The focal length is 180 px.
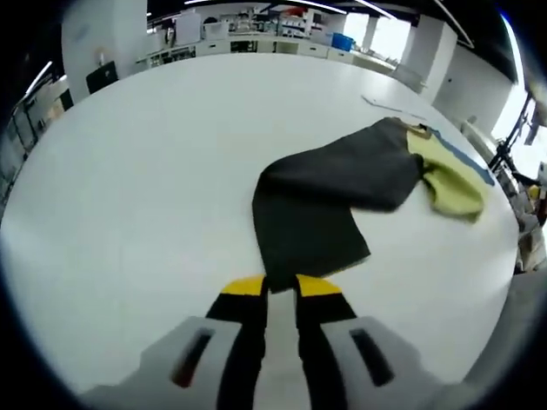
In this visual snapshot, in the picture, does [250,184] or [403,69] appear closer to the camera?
[250,184]

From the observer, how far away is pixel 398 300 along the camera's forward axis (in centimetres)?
12.3

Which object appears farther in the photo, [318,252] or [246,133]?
[246,133]

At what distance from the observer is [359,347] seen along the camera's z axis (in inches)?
1.82

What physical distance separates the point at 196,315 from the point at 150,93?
508mm

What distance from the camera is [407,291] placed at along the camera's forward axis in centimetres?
12.8

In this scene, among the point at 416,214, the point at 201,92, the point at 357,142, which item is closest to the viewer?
the point at 416,214

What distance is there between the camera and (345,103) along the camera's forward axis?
32.9 centimetres

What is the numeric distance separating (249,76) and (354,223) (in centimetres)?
43.0

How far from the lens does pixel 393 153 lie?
23.0 cm

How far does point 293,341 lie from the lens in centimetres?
10.7

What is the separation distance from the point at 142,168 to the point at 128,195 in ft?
0.140

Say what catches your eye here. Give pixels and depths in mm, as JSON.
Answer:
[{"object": "white round table", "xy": [150, 169], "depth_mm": 184}]

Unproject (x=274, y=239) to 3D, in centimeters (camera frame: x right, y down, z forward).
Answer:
(0.1, 2.8, 14.7)

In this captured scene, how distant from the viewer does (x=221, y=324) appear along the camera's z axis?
0.209ft

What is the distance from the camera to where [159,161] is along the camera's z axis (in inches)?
7.58

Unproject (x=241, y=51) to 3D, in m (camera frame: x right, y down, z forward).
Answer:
(-0.847, -3.814, 3.320)

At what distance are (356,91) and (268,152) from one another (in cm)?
40.1
